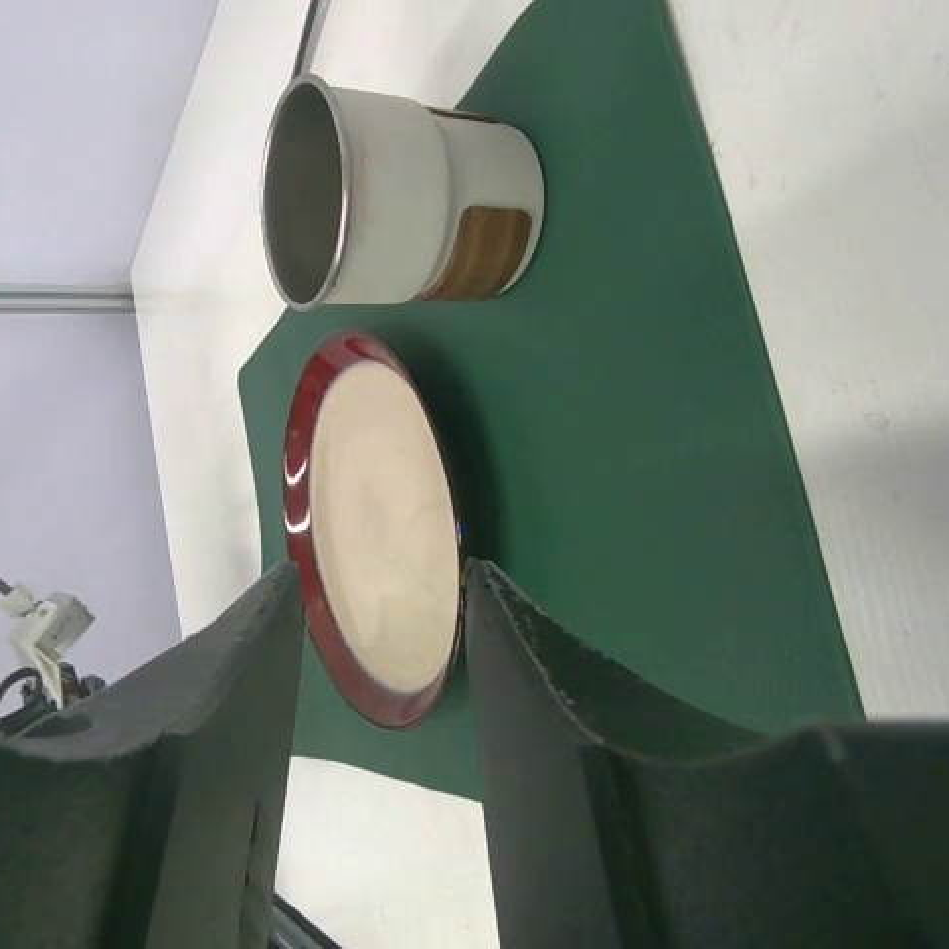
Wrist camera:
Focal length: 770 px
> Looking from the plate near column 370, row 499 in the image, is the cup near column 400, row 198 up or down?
up
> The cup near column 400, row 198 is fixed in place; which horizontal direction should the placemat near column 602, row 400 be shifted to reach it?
left
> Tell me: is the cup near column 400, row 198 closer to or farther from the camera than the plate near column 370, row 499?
closer
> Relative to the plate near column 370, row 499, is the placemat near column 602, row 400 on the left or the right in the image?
right
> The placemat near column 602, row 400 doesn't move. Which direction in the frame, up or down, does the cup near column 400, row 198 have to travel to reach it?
down
